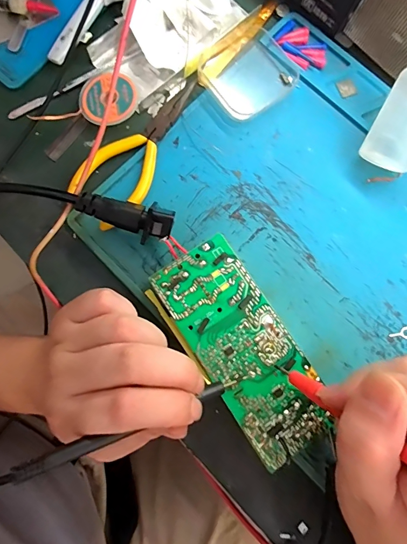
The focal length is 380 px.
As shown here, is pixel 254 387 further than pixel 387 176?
No

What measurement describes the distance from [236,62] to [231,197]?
0.110 meters

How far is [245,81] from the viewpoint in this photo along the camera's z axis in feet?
0.921

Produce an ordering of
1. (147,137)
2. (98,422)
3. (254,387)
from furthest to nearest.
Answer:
1. (147,137)
2. (254,387)
3. (98,422)

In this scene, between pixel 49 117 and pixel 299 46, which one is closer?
pixel 49 117

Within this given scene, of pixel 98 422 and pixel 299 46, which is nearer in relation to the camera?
pixel 98 422

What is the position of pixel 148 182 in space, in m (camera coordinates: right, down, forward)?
(-0.040, -0.065, 0.263)

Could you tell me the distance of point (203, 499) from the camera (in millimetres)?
466

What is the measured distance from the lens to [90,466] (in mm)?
440

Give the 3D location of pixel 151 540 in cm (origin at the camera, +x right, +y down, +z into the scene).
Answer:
(-6.0, 29.4, 45.4)

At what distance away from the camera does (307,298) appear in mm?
271

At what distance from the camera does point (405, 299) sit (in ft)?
0.900

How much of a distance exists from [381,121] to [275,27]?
0.114 meters

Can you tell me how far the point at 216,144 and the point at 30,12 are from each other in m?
0.182

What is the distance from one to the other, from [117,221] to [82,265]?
0.176 feet

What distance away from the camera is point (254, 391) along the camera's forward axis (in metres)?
0.238

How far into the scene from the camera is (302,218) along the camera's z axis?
0.276 metres

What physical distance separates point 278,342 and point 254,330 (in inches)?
0.66

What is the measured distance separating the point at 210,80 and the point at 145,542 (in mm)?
484

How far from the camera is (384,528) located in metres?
0.176

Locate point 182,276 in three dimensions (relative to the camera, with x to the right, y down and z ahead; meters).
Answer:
(-0.014, 0.002, 0.243)

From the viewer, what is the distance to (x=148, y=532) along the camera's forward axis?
0.457 meters

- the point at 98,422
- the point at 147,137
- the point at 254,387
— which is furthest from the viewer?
the point at 147,137
